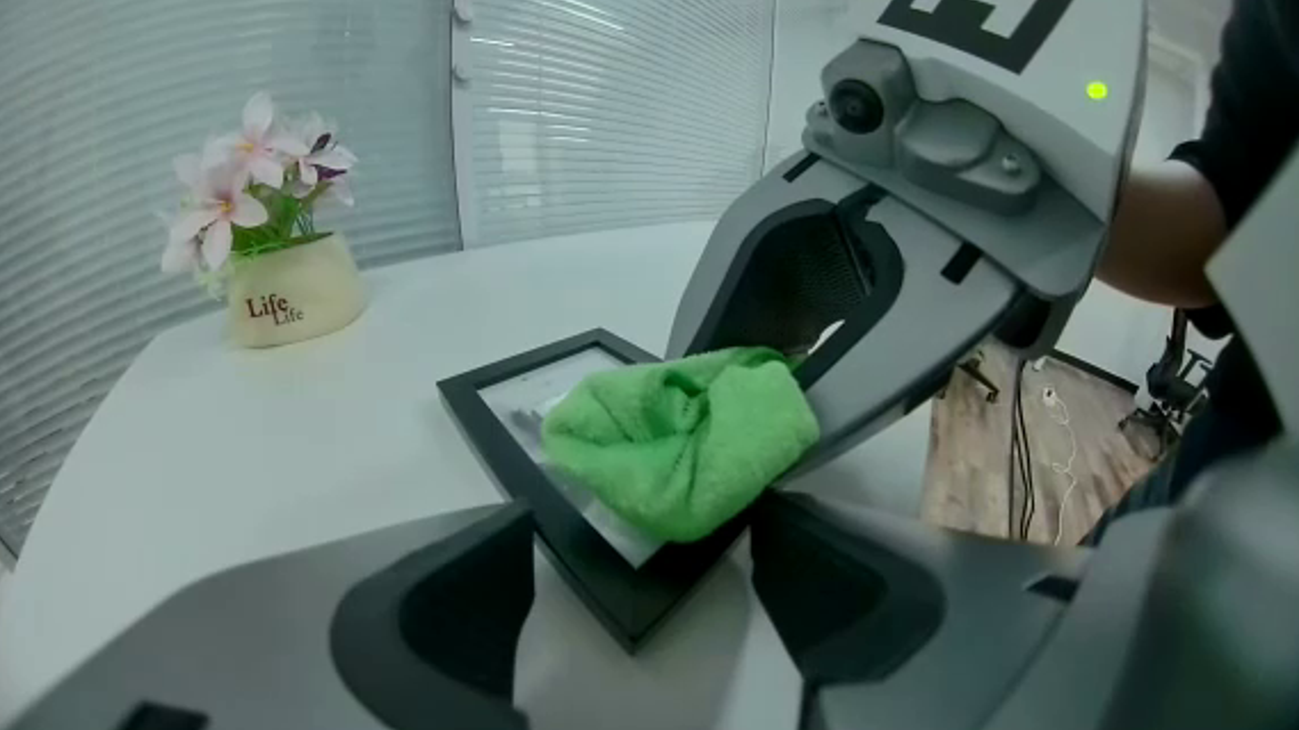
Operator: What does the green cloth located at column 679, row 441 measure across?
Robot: About 0.045 meters across.
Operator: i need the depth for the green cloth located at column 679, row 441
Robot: 0.085 meters from the camera.
